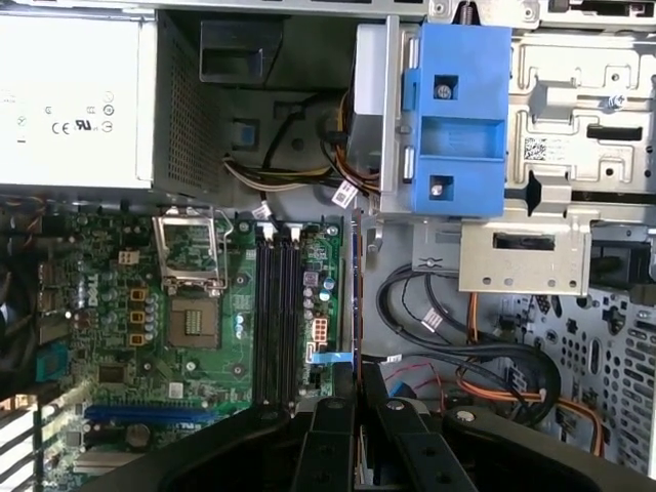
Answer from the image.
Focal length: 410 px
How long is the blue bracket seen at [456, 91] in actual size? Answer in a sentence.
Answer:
That's around 0.081 m.
